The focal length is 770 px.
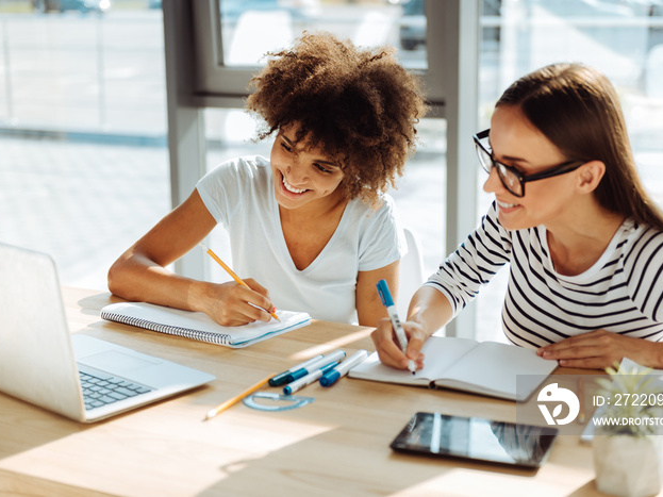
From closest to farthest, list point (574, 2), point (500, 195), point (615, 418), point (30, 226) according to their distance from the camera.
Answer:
point (615, 418)
point (500, 195)
point (574, 2)
point (30, 226)

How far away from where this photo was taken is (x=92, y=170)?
330 centimetres

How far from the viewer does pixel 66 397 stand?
110cm

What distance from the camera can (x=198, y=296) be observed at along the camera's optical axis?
158cm

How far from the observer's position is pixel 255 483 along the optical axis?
3.08 ft

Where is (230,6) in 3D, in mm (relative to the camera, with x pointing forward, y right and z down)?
(2751, -361, -863)

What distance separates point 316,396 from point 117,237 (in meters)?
2.36

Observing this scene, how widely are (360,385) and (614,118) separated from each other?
636mm

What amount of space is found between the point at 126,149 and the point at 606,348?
2.34 metres

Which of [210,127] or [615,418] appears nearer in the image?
[615,418]

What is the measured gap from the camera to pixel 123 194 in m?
3.26

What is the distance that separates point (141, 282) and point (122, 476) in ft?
2.52

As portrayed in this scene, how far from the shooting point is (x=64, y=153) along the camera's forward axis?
3.33 metres

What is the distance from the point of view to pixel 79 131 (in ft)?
10.6

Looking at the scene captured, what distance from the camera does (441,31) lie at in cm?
237

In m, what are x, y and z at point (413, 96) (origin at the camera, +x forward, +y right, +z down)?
(1.80, 0.19, -0.36)

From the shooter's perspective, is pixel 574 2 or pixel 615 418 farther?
pixel 574 2

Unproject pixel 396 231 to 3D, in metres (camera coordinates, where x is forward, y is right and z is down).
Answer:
(1.87, 0.16, -0.04)

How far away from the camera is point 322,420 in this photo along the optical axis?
1114 mm

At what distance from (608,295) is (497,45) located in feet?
4.02

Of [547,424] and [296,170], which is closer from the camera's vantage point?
[547,424]

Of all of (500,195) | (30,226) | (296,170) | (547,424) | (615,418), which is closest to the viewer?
(615,418)

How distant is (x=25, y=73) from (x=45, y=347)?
99.0 inches
